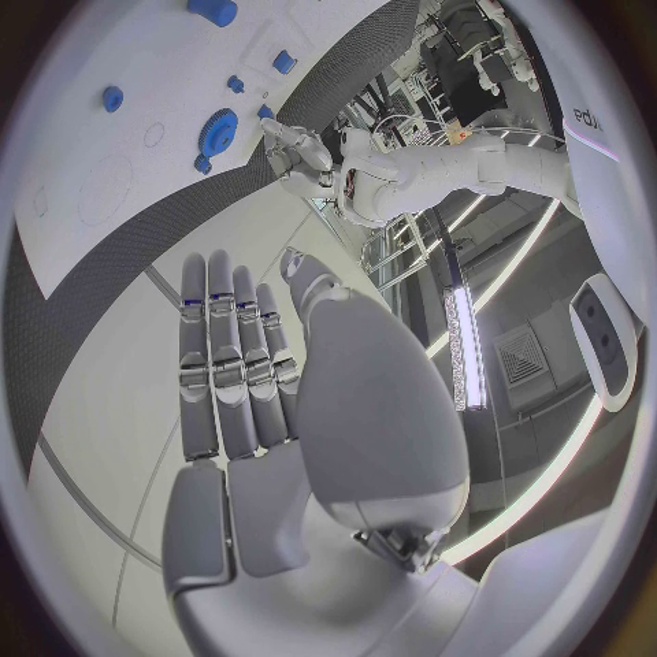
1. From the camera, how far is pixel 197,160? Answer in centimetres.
Its depth is about 18.6 cm.
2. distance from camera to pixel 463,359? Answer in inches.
Around 21.0 in.
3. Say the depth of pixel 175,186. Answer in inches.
The camera is 7.4 in from pixel 175,186.
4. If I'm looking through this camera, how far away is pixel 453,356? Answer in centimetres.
It's about 56.6 cm away.
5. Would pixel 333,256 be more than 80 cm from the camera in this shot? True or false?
true
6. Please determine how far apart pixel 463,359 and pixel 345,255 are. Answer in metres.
Approximately 1.026 m.
